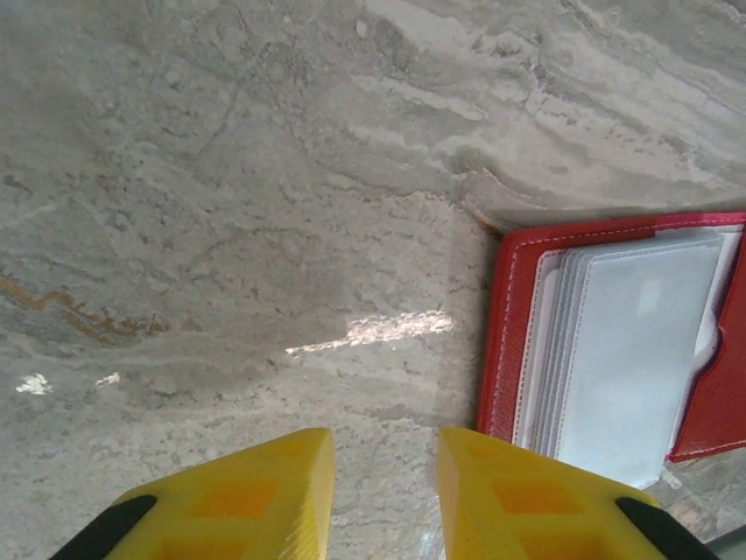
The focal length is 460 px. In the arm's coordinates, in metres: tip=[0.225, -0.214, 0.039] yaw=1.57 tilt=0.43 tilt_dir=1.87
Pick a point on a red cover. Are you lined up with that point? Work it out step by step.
Red cover: pixel (713, 426)
Where the gripper would land: (341, 385)
Gap right in the image ≈ 0.156 m
Gap up in the image ≈ -0.054 m
Image right, in the arm's axes = (cos(yaw), sin(yaw)) = (cos(1.57), sin(1.57)) = (0.001, 1.000)
Image up, in the arm's axes = (-sin(yaw), cos(yaw)) = (-1.000, 0.001)
Move = gap right × image right + gap up × image up = 0.156 × (0.001, 1.000) + (-0.054) × (-1.000, 0.001) = (0.054, 0.156) m
Goal = tip + move = (0.225, -0.214) + (0.054, 0.156) = (0.279, -0.058) m
Distance to move = √(0.054² + 0.156²) = 0.165 m
Lined up (within 0.02 m)? 0.165 ≥ 0.02, so no
